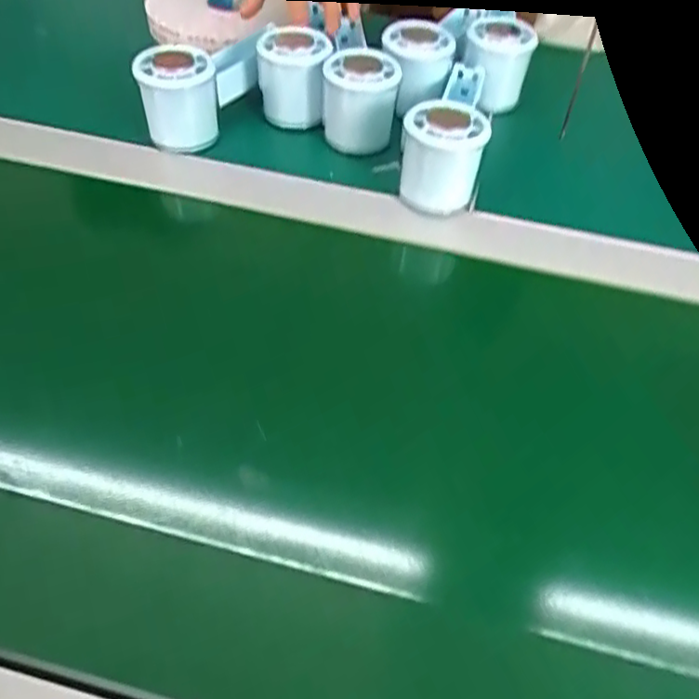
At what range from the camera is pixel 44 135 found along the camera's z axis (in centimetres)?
51.9

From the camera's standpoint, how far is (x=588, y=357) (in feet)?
2.45

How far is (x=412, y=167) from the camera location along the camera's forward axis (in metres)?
0.45

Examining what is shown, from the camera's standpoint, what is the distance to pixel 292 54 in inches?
19.41

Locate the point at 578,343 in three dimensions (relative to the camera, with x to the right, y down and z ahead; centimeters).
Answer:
(25.8, -0.7, 73.2)

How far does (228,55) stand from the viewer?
0.51 m

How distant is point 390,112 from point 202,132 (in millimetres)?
168

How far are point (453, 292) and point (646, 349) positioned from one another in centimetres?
27.2

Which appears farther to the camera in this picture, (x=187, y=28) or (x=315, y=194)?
(x=187, y=28)

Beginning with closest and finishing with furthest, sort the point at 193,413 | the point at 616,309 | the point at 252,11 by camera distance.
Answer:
1. the point at 252,11
2. the point at 616,309
3. the point at 193,413

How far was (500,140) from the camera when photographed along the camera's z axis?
57.9 centimetres

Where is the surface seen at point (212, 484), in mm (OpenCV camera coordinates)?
(-255, 251, 1206)

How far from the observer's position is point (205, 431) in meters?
1.19

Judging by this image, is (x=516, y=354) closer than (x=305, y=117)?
No

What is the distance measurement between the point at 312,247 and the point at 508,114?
0.22m

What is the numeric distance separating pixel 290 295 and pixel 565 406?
35.2cm

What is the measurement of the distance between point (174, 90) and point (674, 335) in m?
0.59

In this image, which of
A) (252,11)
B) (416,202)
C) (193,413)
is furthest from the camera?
(193,413)

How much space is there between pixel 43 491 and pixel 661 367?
99.2cm

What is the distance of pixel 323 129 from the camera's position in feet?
1.73

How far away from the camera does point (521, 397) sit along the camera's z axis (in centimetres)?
74.4

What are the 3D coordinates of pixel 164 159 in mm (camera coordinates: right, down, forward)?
(-147, -151, 516)

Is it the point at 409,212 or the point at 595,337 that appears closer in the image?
the point at 409,212
